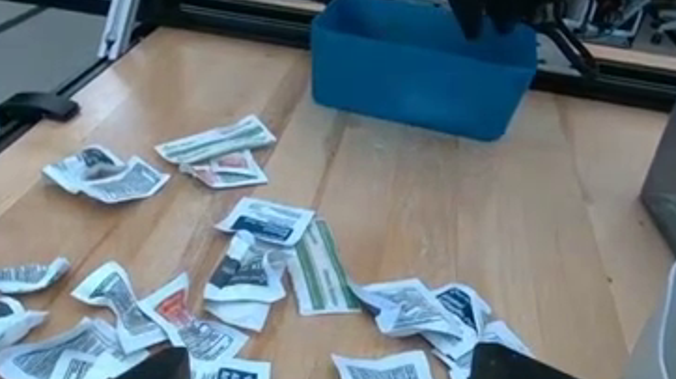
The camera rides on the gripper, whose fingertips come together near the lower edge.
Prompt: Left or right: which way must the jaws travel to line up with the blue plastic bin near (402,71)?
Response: Confirmed: right.

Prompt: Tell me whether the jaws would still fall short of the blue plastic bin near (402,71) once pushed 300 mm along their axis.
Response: Yes.

